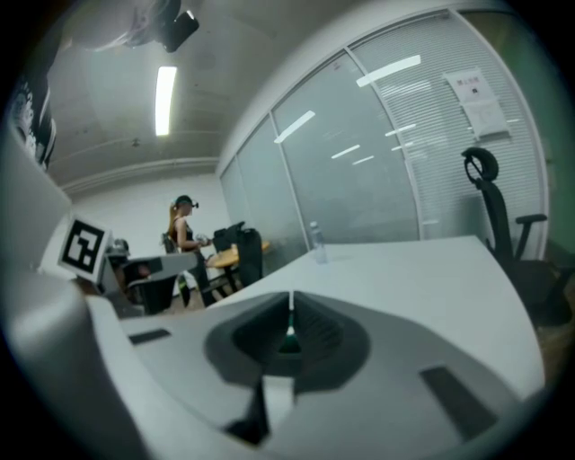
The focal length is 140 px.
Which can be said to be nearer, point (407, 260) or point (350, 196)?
point (407, 260)

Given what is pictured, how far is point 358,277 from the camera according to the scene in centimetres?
48.3

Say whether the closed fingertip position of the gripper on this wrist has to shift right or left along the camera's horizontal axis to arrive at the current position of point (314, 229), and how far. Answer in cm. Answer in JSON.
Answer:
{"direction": "right", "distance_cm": 12.6}

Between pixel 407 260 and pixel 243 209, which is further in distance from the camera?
pixel 243 209

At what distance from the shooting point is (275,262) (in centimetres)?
211.2

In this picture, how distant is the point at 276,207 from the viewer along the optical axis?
5.706 ft

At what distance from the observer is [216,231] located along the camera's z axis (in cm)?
289.0

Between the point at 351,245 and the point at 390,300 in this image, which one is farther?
the point at 351,245

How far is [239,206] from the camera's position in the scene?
8.212ft

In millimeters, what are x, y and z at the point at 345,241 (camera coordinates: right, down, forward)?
(495, 130, 1186)

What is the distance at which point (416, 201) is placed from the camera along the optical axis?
0.709 meters

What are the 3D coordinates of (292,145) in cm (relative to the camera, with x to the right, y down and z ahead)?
(0.9, -86.2, 130.8)

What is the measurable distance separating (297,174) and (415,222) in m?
1.136

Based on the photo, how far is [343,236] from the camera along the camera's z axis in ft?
3.903

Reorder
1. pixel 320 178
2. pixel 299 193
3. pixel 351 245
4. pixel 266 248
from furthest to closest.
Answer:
pixel 266 248, pixel 299 193, pixel 320 178, pixel 351 245

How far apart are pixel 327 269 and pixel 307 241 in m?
0.888

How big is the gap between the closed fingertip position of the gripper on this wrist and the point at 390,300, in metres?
0.388

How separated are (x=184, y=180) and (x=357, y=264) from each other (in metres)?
3.667

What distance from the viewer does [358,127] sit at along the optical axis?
0.832m

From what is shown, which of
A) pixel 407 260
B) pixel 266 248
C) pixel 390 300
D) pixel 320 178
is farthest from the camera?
pixel 266 248

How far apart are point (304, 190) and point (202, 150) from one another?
318.3 cm

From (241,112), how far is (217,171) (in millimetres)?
1562

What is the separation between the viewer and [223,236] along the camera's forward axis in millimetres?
2904

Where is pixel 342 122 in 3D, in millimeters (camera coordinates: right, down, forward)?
(416, -850, 897)

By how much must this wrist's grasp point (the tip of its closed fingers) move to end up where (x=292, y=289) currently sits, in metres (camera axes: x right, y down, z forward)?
(0.011, 0.212, 0.432)

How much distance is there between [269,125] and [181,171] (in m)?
2.572

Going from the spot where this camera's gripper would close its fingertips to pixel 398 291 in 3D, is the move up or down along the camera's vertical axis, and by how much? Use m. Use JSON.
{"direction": "down", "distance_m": 0.145}
